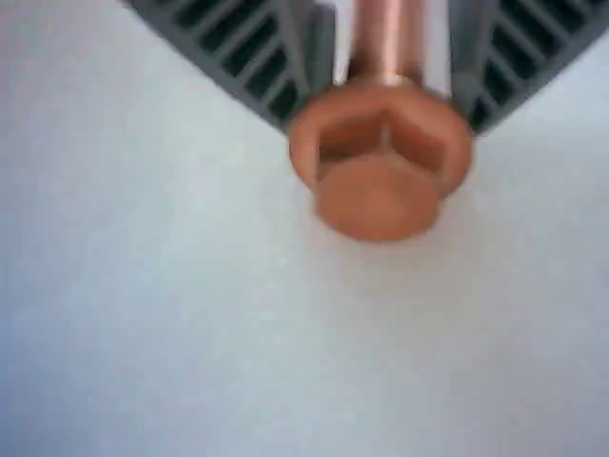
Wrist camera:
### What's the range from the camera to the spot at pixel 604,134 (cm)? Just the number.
12.9

